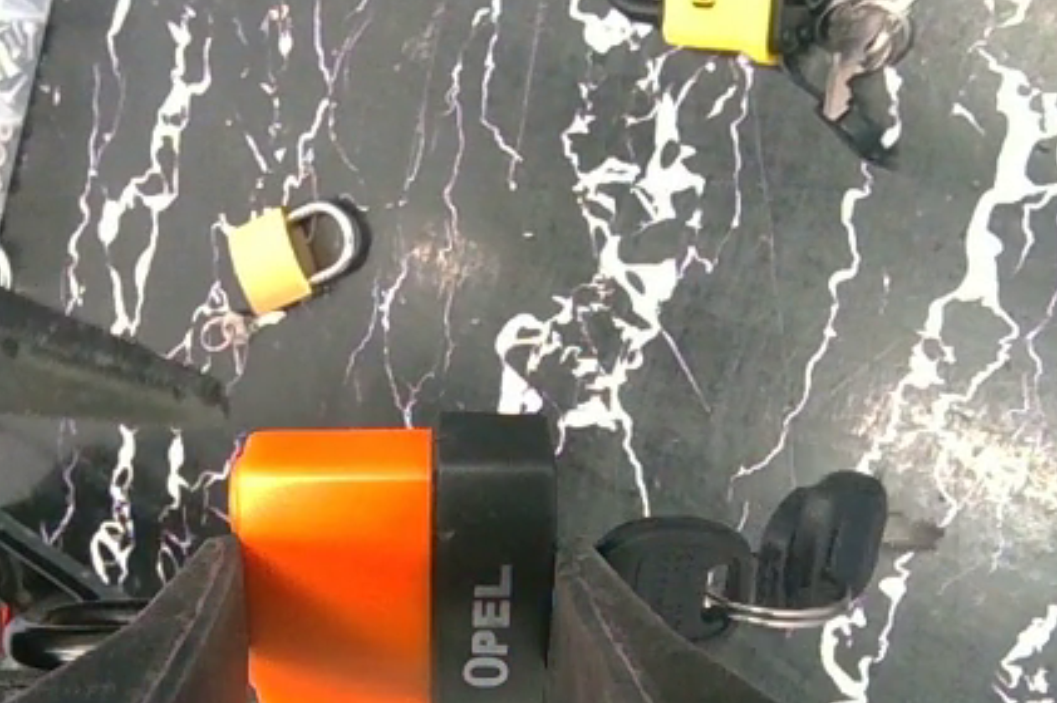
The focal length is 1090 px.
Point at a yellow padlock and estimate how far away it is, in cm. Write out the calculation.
Pixel: (272, 254)
Opposite edges: (237, 276), (354, 224)
Size in pixels = √((354 - 237)² + (276 - 224)²) = 128 px
Real size ≈ 5.3 cm
Depth = focal length · real size / size in pixels = 1090 · 5.3 / 128 = 45.1 cm
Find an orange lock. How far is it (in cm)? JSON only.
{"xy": [390, 518], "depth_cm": 13.9}
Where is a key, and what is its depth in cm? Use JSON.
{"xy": [664, 551], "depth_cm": 37.5}
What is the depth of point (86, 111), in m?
0.493
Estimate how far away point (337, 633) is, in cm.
14.5
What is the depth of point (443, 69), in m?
0.387
